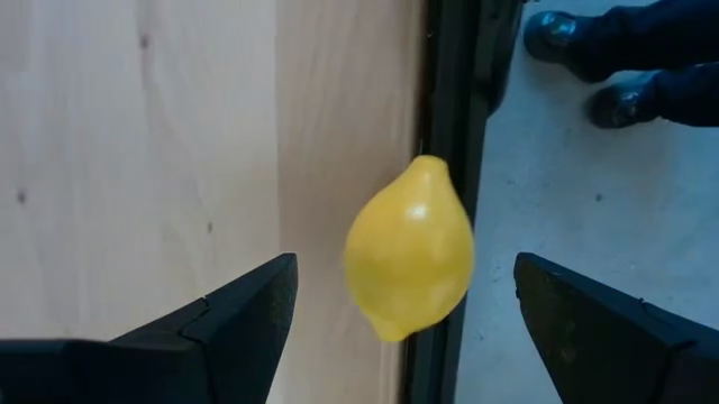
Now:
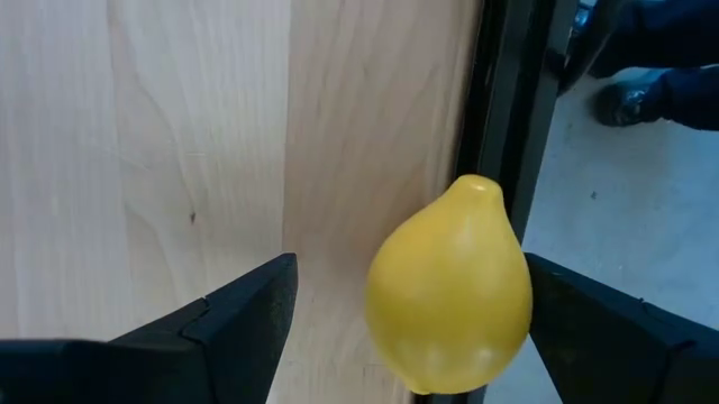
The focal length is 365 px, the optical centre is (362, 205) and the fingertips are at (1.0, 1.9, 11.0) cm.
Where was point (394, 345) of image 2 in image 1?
[370, 298]
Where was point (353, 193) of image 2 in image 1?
[334, 196]
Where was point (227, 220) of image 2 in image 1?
[236, 229]
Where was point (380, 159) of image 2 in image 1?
[354, 167]
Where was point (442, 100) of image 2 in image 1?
[398, 123]
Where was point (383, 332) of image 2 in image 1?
[360, 289]
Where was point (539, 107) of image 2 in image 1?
[473, 122]
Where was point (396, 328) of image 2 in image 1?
[369, 284]
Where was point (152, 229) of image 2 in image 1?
[177, 240]
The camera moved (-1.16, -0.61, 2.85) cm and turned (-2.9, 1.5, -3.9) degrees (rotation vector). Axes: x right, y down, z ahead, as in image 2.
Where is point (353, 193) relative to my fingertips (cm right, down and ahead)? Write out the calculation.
Same point in image 1: (334, 196)
Lens distortion: small
With the camera's turn undone = (334, 196) rotated by (2.9, -1.5, 3.9) degrees = (326, 175)
Parallax in x = 326 - 353 = -27 px
Pixels from centre = 326 - 362 = -36 px
Depth = (focal length * move right - pixels from centre * move ahead) / parallax = (365 * (-1.16) - (-36) * 2.85) / (-27) = (-423.4 - (-102.6)) / (-27) = -320.8 / (-27) = 11.9 cm
Right of the camera = (x - centre x) * depth / focal length = (353 - 362) * 11.9 / 365 = -0.3 cm
Down from the camera = (y - centre y) * depth / focal length = (193 - 205) * 11.9 / 365 = -0.4 cm
From the fingertips = (right, down, depth) - fingertips = (-0.3, -0.4, 11.9) - (1.0, 1.9, 11.0) = (-1.3, -2.3, 0.9) cm
If I closed now, would that point be between the fingertips? no
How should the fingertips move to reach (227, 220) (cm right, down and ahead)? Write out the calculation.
Same point in image 1: (236, 229)
Lens distortion: small
With the camera's turn undone = (236, 229) rotated by (2.9, -1.5, 3.9) degrees = (225, 202)
Parallax in y = 202 - 220 = -18 px
Pixels from centre = 202 - 205 = -3 px
Depth = (focal length * move down - pixels from centre * move ahead) / parallax = (365 * (-0.61) - (-3) * 2.85) / (-18) = (-222.65 - (-8.55)) / (-18) = -214.1 / (-18) = 11.9 cm
Right of the camera = (x - centre x) * depth / focal length = (227 - 362) * 11.9 / 365 = -4.4 cm
Down from the camera = (y - centre y) * depth / focal length = (220 - 205) * 11.9 / 365 = 0.5 cm
From the fingertips = (right, down, depth) - fingertips = (-4.4, 0.5, 11.9) - (1.0, 1.9, 11.0) = (-5.4, -1.4, 0.9) cm
If I closed now, would that point be between the fingertips? no
